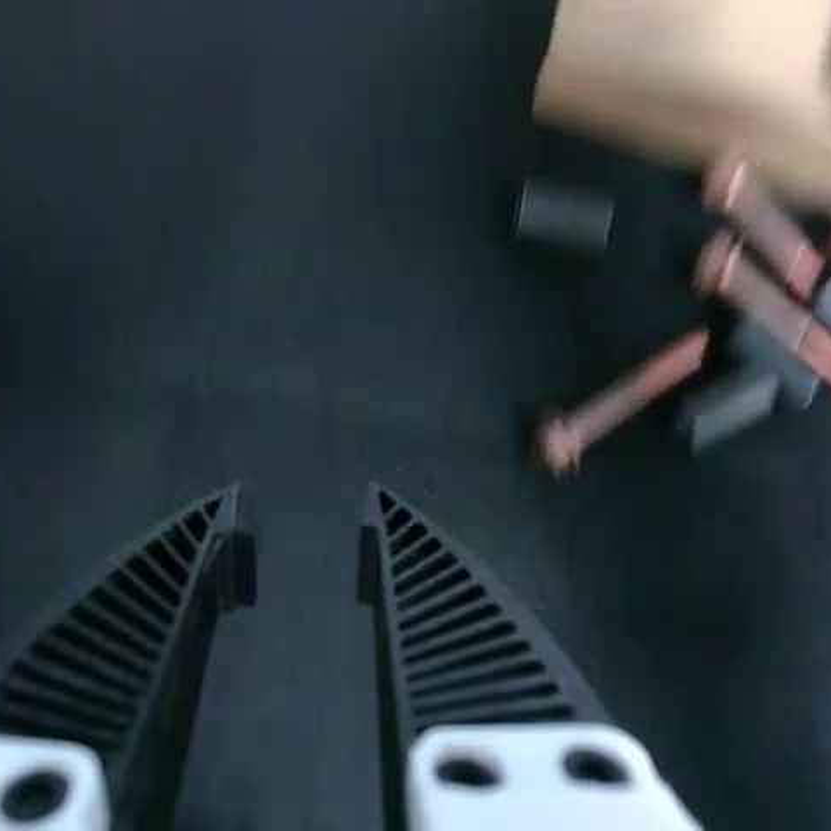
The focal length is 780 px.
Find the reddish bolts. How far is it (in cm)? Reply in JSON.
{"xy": [625, 395], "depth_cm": 29.1}
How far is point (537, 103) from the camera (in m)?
0.323
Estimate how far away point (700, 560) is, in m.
0.281
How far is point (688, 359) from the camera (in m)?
0.293
